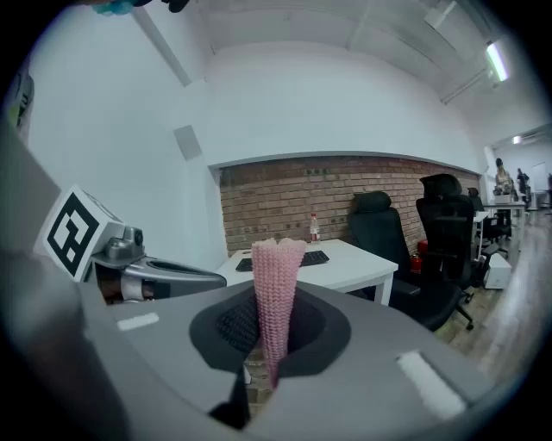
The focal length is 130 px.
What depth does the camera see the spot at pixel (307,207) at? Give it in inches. That's 39.4 in.
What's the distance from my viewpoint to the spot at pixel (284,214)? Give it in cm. It's about 100.5 cm away.
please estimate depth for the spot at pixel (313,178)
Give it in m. The camera is 1.002 m from the spot at pixel (313,178).
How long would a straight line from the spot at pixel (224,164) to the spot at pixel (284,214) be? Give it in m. Estimated: 0.597 m.
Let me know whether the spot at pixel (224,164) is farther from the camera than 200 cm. No
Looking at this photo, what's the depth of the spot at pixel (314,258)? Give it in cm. 58.6 cm, roughly.
